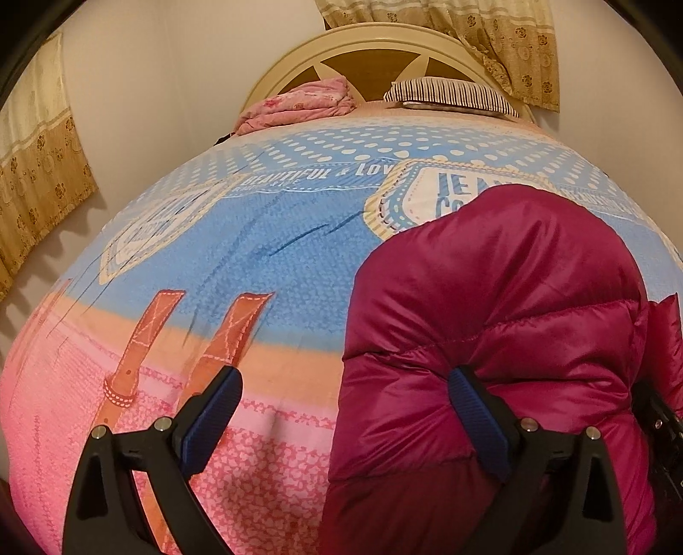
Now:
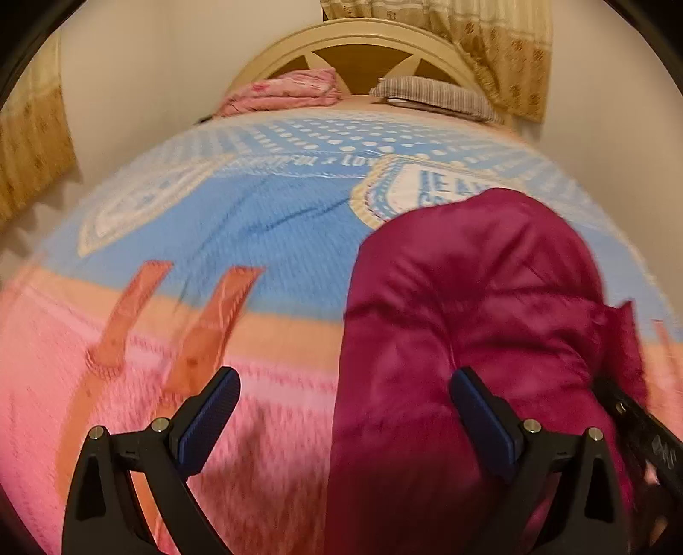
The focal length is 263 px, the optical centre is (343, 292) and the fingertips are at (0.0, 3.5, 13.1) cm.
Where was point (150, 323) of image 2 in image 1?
[162, 354]
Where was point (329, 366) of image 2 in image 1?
[336, 403]
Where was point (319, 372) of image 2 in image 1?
[326, 409]
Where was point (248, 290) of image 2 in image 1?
[255, 318]
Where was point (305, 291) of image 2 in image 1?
[315, 318]
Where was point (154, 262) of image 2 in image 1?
[167, 291]
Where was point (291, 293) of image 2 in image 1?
[300, 320]
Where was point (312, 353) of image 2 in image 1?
[319, 388]
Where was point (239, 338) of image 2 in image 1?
[246, 370]
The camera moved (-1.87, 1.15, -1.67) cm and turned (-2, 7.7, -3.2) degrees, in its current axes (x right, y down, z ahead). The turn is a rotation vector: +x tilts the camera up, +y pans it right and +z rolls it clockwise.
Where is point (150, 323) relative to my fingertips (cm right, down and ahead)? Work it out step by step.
In image 1: (162, 354)
Lens distortion: significant, but it mostly cancels in the depth
Without the rotation = (162, 354) rotated by (2, -7.7, 3.2) degrees = (102, 339)
Disparity in x = 102 − 150 = -48 px
Pixels from centre = 102 − 343 = -241 px
Depth = (focal length × move right − pixels from centre × move ahead) / disparity = (263 × (-1.87) − (-241) × (-1.67)) / (-48) = (-491.81 − 402.47) / (-48) = -894.28 / (-48) = 18.6 cm
Right of the camera ≈ -17.0 cm
Down from the camera ≈ 2.7 cm
Offset = (right, down, depth) − fingertips = (-17.0, 2.7, 18.6) − (0.0, 3.5, 13.1) = (-17.0, -0.8, 5.5) cm
Between the fingers? no
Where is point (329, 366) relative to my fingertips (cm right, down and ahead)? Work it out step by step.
In image 1: (336, 403)
Lens distortion: small
Without the rotation = (336, 403) rotated by (2, -7.7, 3.2) degrees = (295, 392)
Disparity in x = 295 − 329 = -34 px
Pixels from centre = 295 − 343 = -48 px
Depth = (focal length × move right − pixels from centre × move ahead) / disparity = (263 × (-1.87) − (-48) × (-1.67)) / (-34) = (-491.81 − 80.16) / (-34) = -571.97 / (-34) = 16.8 cm
Right of the camera = (x − centre x) × depth / focal length = (329 − 343) × 16.8 / 263 = -0.9 cm
Down from the camera = (y − centre y) × depth / focal length = (366 − 292) × 16.8 / 263 = 4.7 cm
Offset = (right, down, depth) − fingertips = (-0.9, 4.7, 16.8) − (0.0, 3.5, 13.1) = (-0.9, 1.2, 3.7) cm
Between the fingers? no
